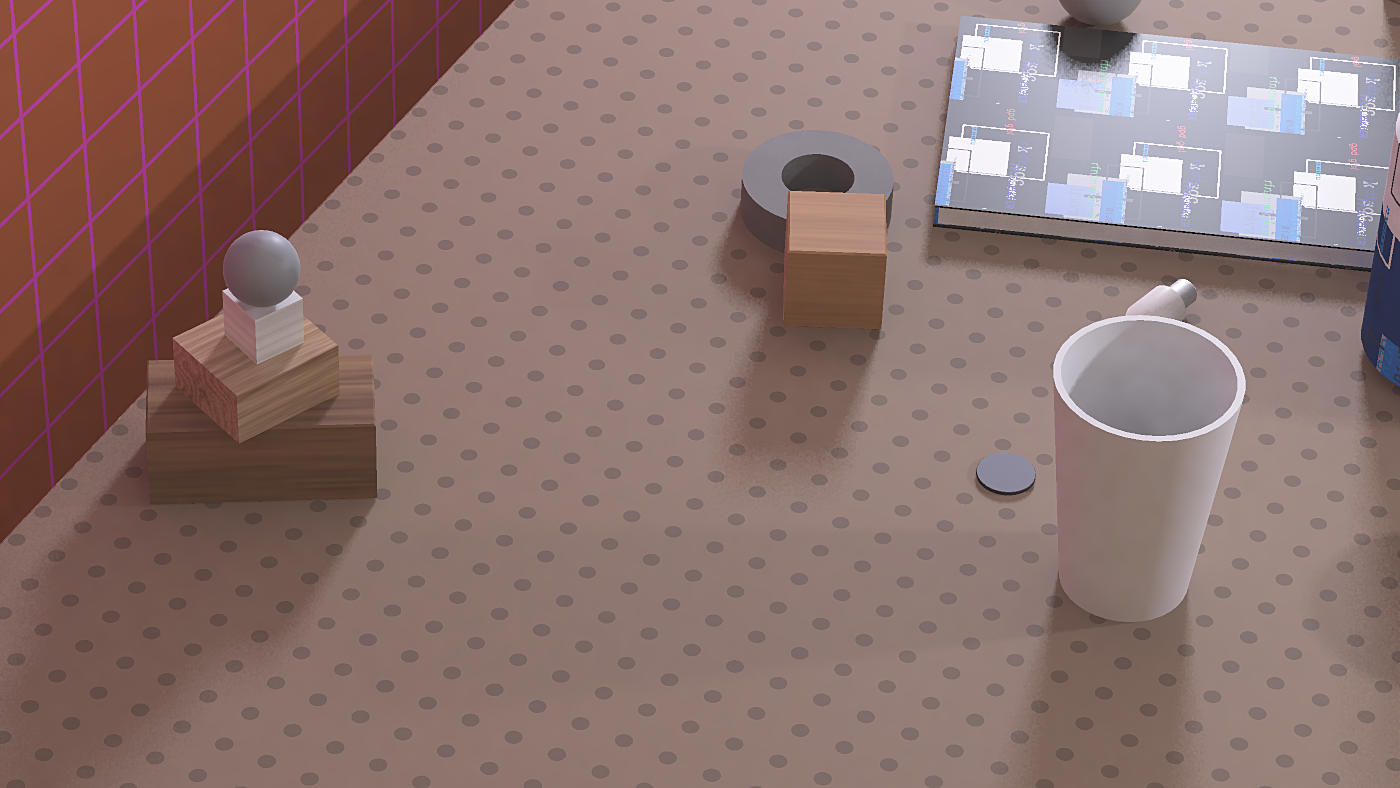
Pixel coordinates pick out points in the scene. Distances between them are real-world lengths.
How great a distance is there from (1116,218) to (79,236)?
0.451 metres

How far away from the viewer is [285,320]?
5.822ft

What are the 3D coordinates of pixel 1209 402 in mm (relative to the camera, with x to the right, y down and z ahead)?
(200, 3, 1756)

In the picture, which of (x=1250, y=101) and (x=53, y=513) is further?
(x=1250, y=101)

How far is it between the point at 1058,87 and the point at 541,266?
0.260 m

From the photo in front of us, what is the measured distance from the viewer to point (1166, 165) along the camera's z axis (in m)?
1.980

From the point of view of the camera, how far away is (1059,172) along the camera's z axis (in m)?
1.974

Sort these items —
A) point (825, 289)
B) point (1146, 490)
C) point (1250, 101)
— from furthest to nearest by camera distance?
1. point (1250, 101)
2. point (825, 289)
3. point (1146, 490)

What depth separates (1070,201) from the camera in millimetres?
1959

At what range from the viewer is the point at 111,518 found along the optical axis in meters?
1.804

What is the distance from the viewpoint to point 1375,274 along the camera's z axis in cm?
187.4

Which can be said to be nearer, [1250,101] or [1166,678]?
[1166,678]

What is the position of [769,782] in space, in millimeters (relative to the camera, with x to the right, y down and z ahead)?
(26, 148, 1705)

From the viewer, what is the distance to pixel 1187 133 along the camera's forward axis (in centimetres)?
199.8

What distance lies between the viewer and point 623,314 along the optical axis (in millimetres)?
1910

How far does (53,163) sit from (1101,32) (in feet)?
1.597
